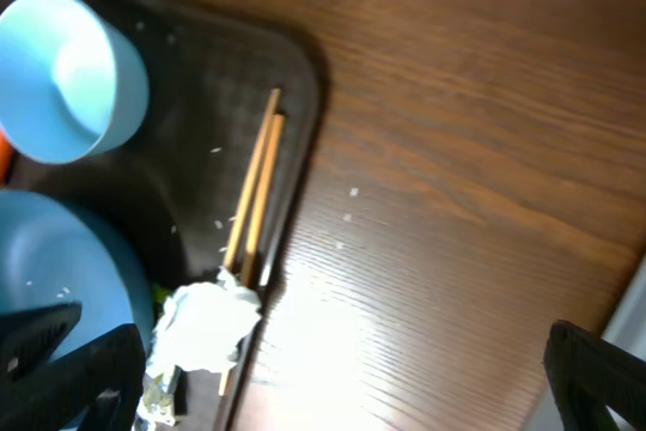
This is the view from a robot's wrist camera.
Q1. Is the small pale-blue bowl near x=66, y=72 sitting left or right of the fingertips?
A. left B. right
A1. A. left

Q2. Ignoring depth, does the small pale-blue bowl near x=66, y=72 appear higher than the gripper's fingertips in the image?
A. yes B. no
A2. A. yes

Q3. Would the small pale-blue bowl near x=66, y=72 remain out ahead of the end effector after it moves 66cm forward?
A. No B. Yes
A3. A. No

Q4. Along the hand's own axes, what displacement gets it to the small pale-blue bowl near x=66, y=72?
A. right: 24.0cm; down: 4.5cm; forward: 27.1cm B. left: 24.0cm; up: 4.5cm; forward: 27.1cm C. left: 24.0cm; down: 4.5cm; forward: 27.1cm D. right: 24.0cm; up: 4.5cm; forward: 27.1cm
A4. B. left: 24.0cm; up: 4.5cm; forward: 27.1cm

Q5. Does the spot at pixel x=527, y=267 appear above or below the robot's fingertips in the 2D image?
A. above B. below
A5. A. above

